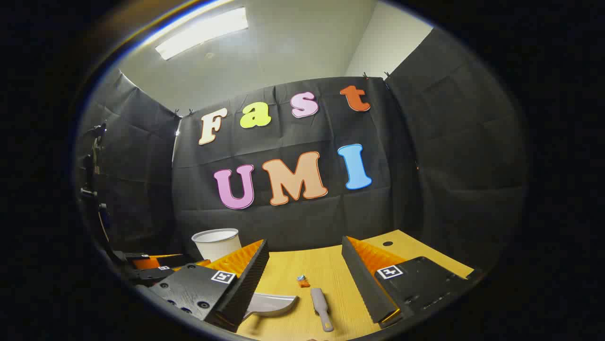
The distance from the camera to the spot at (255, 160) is 40.7 in.
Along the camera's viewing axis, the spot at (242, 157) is 41.2 in out.
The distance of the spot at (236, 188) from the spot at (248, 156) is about 10.4 in.
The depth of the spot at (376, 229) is 36.6 in.
